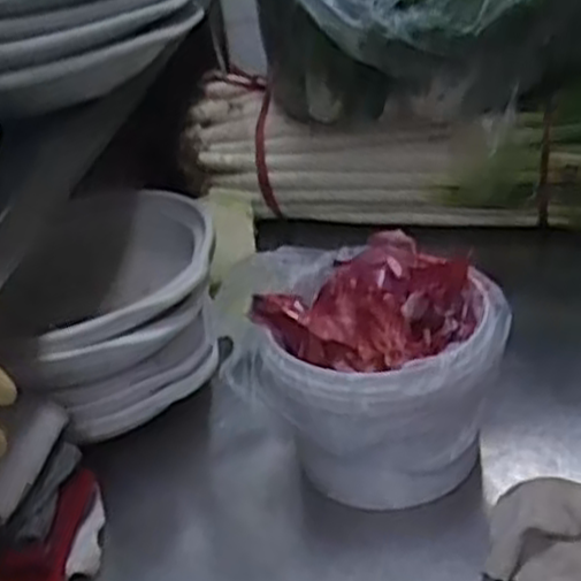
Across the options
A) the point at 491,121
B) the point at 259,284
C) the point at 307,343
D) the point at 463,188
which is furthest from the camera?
the point at 463,188

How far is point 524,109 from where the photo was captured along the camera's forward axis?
1.076 m

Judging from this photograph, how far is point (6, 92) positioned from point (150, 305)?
0.221m

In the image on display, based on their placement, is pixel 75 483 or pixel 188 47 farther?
pixel 188 47

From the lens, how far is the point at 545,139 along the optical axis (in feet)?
3.495

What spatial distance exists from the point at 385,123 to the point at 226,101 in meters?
0.241

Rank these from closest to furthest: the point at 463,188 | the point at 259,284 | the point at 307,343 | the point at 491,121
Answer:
the point at 307,343 → the point at 259,284 → the point at 491,121 → the point at 463,188

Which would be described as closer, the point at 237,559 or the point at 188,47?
the point at 237,559

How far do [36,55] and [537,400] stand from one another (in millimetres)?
561

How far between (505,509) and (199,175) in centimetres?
62.2

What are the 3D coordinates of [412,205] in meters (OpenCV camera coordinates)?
(0.159, -0.111, 1.184)

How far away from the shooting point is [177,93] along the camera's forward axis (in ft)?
3.802

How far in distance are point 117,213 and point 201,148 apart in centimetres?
25.0

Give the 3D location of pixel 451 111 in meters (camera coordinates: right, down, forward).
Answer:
(0.184, -0.205, 1.040)

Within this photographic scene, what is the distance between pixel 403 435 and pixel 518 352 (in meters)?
0.279

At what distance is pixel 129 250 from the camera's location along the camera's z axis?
984 millimetres

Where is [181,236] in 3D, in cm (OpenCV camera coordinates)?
(-11.4, -5.6, 96.8)

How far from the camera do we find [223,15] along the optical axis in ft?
4.310

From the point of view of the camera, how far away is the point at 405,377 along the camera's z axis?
0.711 meters

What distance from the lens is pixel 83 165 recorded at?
913 millimetres

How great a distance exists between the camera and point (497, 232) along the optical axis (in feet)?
3.895

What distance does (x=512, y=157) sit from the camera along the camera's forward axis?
108.8 cm

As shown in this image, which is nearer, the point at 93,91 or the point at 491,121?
the point at 93,91
